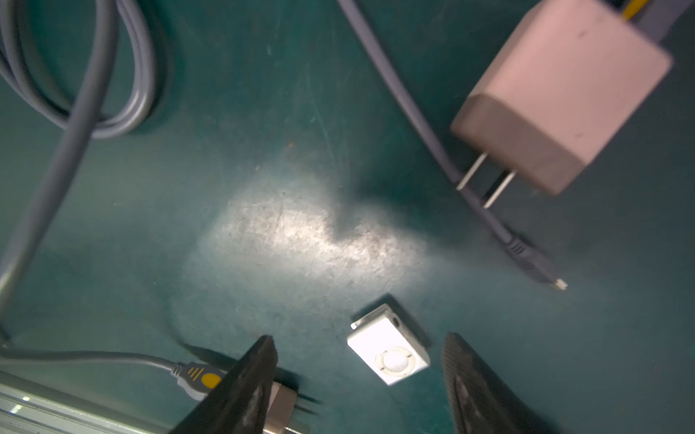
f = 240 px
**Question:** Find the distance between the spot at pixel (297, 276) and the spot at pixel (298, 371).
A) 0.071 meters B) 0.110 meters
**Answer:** A

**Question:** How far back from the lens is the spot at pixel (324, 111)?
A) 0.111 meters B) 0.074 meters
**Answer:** A

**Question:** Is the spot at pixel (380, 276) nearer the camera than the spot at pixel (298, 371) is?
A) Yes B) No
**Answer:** A

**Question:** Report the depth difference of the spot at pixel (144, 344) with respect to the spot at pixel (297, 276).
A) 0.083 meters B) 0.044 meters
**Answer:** B

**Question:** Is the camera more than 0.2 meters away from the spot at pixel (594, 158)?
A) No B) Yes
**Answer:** A

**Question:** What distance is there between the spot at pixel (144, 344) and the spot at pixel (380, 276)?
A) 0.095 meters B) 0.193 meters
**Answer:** B

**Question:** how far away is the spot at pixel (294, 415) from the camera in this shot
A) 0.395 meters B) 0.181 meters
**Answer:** B

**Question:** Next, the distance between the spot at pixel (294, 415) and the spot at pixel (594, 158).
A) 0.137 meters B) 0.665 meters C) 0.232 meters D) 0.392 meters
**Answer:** C

